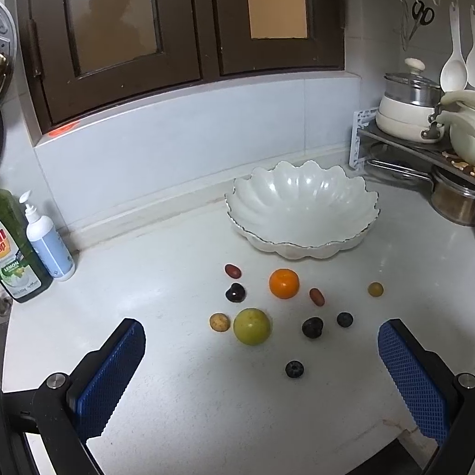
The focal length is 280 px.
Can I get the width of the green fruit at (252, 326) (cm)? Something like 4.8cm.
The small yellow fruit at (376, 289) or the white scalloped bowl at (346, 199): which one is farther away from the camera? The white scalloped bowl is more distant.
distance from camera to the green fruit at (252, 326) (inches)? It's about 13.4in away.
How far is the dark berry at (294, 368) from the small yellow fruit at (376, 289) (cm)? Just about 17.4cm.
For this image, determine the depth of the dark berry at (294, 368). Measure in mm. I'd say 317mm.
